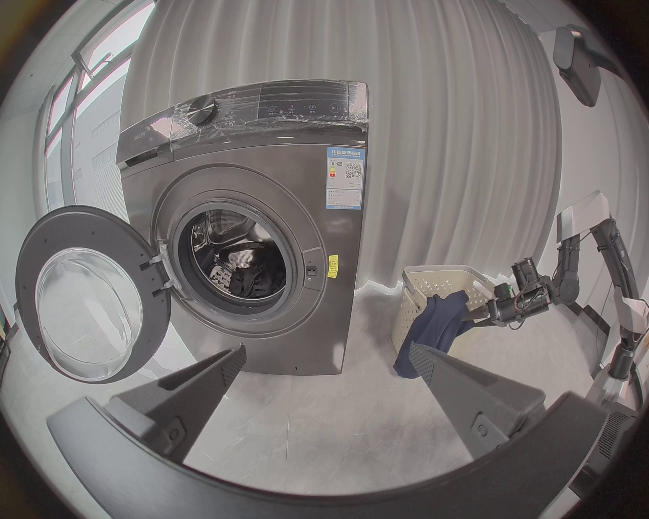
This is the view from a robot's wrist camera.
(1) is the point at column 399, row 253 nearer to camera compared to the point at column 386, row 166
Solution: No
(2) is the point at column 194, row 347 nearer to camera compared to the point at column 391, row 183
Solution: Yes
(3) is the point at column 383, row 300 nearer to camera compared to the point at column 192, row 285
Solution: No
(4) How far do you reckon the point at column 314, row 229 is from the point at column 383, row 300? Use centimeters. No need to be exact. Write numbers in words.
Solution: Eighty-four centimetres
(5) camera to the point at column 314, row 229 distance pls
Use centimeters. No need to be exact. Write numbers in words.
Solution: Thirty-four centimetres
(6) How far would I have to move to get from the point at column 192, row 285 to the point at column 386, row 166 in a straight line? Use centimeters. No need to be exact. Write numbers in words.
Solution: Ninety-nine centimetres
